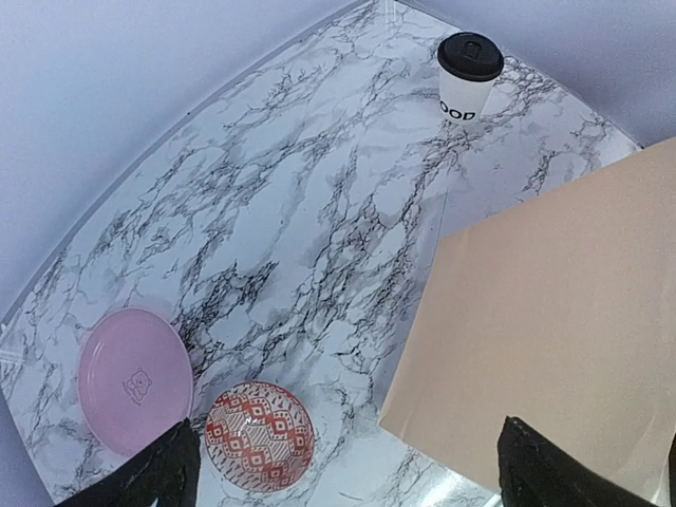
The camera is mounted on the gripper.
<question>Does the pink plate at column 134, row 377 appear on the left or right relative to the tool tip? Use a full sentence.</question>
<answer>To reach the pink plate at column 134, row 377, the hand has to go left.</answer>
<question>Determine whether the takeout coffee cup is within 8.5 inches of the end-effector fingertips.</question>
<answer>No</answer>
<question>What's the approach-axis offset to the pink plate at column 134, row 377 from the fingertips? A rough figure will do. Use a full sentence.</question>
<answer>The remaining forward travel before the fingers are even with the pink plate at column 134, row 377 is 9 inches.</answer>
